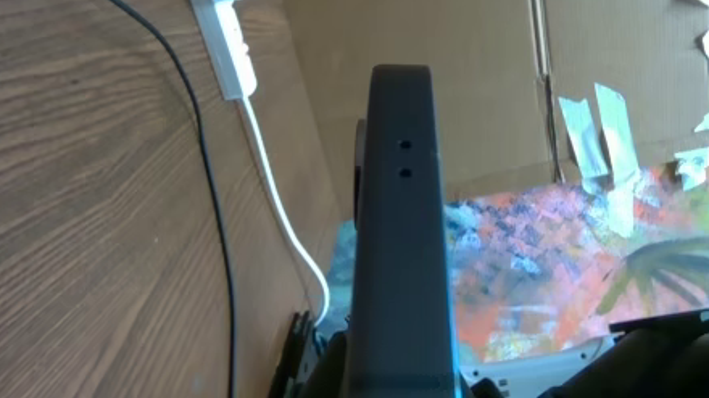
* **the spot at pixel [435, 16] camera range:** 91.4 centimetres
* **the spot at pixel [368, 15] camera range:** 92.0 centimetres
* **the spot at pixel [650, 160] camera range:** 99.1 centimetres
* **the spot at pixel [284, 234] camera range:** 70.1 centimetres
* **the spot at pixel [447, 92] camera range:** 96.6 centimetres
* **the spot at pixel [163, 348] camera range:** 39.3 centimetres
